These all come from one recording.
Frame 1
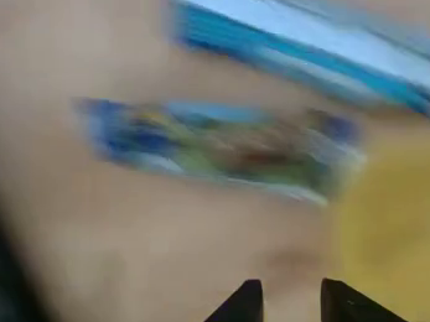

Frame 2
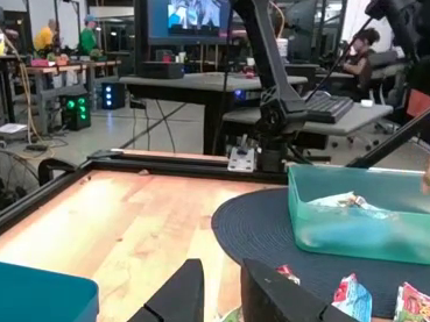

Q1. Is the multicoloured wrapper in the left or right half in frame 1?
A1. Right.

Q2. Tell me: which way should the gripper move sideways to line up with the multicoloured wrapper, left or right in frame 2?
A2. Right.

